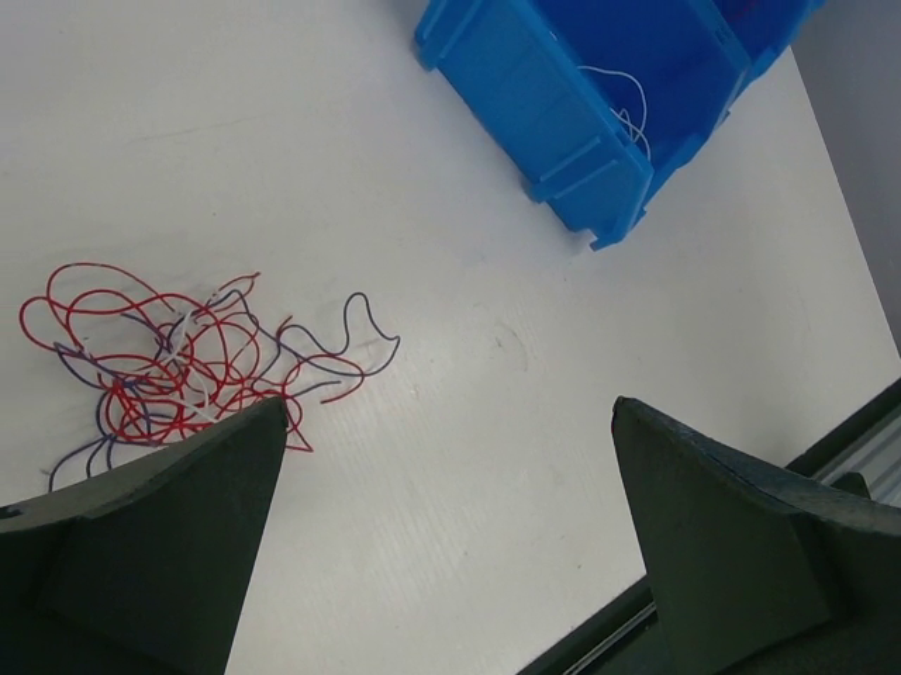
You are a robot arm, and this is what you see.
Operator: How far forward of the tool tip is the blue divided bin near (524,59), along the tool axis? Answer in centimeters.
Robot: about 30.0 cm
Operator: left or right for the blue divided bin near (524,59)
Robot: right
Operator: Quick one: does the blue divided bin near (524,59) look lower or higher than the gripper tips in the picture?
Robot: higher
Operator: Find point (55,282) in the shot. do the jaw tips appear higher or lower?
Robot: lower
